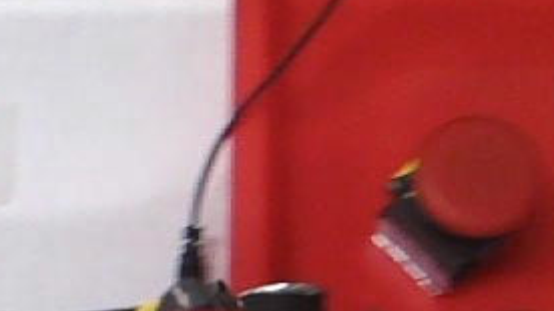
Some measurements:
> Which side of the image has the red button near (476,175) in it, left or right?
right
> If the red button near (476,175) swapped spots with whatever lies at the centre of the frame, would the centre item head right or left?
right
